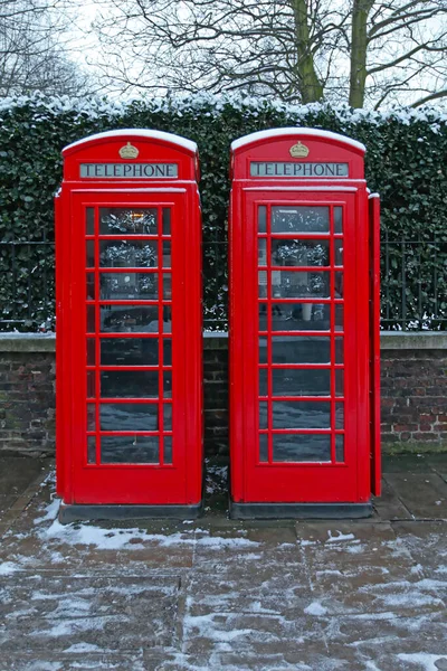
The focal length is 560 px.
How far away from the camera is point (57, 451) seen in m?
4.13

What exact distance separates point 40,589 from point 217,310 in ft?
10.4

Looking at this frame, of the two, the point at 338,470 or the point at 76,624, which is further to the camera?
the point at 338,470

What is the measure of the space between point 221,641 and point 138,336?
6.86ft

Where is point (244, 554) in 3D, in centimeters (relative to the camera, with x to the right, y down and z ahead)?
(13, 139, 356)

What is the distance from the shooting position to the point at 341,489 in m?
4.12

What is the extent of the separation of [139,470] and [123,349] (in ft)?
2.92

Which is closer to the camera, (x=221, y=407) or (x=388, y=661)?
(x=388, y=661)

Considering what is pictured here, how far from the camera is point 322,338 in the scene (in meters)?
4.09

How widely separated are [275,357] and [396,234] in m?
2.43

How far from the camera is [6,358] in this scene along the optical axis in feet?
18.2

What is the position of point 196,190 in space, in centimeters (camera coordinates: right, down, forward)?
(-20, -105, 405)

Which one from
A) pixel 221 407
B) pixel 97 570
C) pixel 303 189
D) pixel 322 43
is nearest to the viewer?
pixel 97 570

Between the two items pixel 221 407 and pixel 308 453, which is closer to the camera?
pixel 308 453

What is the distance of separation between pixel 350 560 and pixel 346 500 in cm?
70

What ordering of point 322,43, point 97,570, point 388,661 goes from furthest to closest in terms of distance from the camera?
point 322,43
point 97,570
point 388,661

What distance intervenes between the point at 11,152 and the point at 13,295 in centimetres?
140

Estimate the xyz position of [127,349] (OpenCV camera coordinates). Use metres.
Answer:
(-0.70, 0.10, 4.09)

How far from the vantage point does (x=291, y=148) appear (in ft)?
13.1

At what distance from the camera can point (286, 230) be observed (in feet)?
13.1

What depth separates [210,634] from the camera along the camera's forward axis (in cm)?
272

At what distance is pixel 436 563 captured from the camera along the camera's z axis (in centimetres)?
343

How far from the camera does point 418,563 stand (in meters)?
3.43
